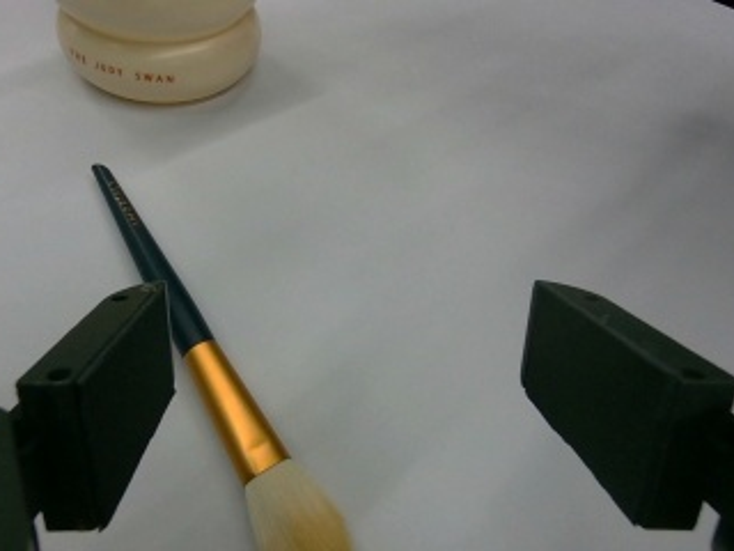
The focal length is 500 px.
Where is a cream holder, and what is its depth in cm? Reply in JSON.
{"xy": [145, 67], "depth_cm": 22.8}
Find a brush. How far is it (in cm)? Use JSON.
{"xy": [294, 515], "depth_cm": 13.1}
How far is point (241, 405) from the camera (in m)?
0.15
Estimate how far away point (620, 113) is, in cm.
30.3
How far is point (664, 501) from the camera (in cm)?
6.9
